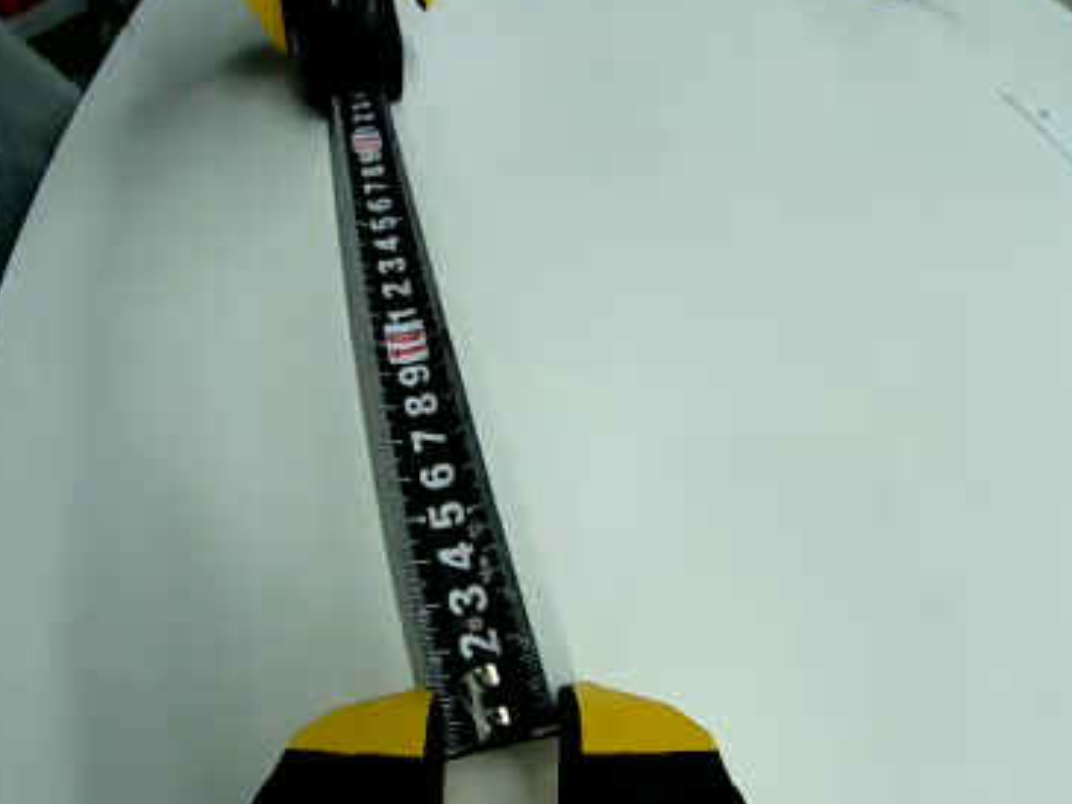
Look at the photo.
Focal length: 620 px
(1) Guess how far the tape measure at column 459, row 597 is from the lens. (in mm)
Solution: 129
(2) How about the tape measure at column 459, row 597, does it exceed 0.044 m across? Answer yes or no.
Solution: no
